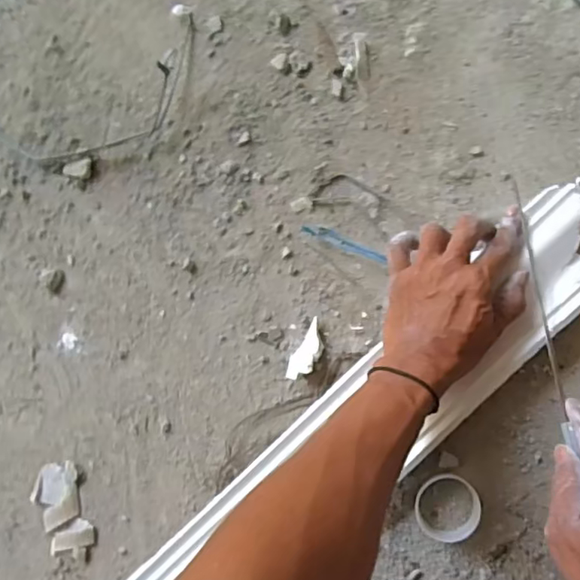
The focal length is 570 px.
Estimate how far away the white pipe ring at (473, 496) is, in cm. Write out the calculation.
Edges: (447, 471), (447, 545)
Physical size ≈ 6.4 cm
Size in the image = 545 - 471 = 74 px
Depth = focal length × physical size / size in the image = 570 × 6.4 / 74 = 49.3 cm
